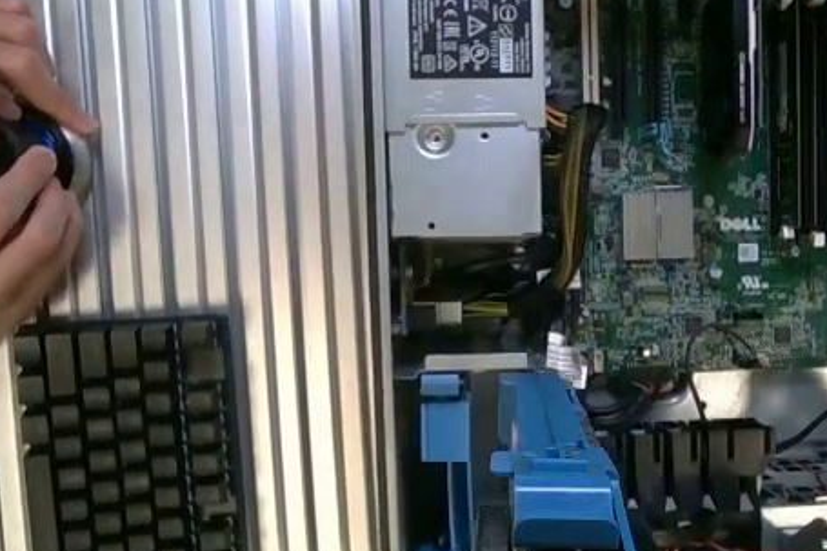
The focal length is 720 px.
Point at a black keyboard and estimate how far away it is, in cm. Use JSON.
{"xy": [128, 502], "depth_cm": 43.0}
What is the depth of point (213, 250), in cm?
46.1
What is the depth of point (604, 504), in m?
0.124
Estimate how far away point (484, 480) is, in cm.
34.4
